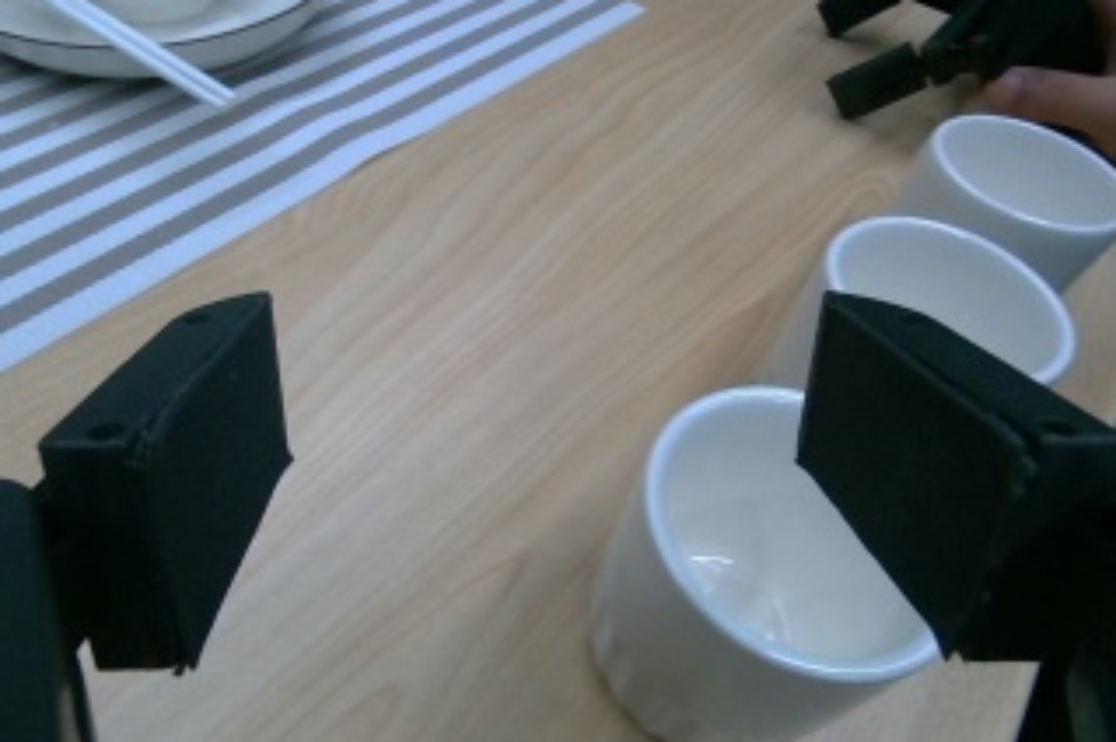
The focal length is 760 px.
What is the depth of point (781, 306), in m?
0.289
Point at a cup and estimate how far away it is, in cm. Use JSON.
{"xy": [753, 656], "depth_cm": 13.1}
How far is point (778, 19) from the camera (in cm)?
45.3
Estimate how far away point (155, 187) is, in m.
0.297
